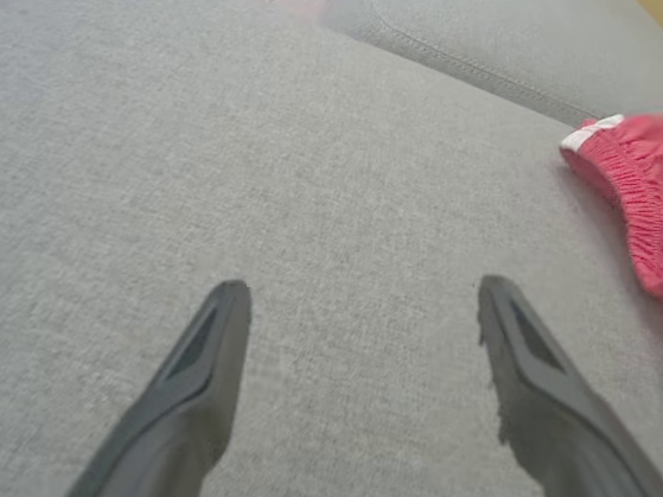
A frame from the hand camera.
Can you tell how far pixel 625,180 is from the camera?
Answer:
I'd say 284 millimetres.
Not the pixel distance, the real one: how far is pixel 151,63 from pixel 46,78?
Answer:
roughly 51 millimetres
the depth at pixel 164,386?
Answer:
Its depth is about 84 millimetres.
How far is pixel 151,63 from me, looking through this camera?
Answer:
Approximately 285 millimetres.
Work out how far pixel 125,26 is from the camera's viewpoint.
Answer:
308 millimetres from the camera.
Depth reading at pixel 497,153?
Answer:
That's 332 millimetres.
Pixel 625,180 is how far from pixel 125,26?
Answer:
271 millimetres
Less than 500 millimetres between the lens and pixel 46,78? Yes or no?
Answer:
Yes.
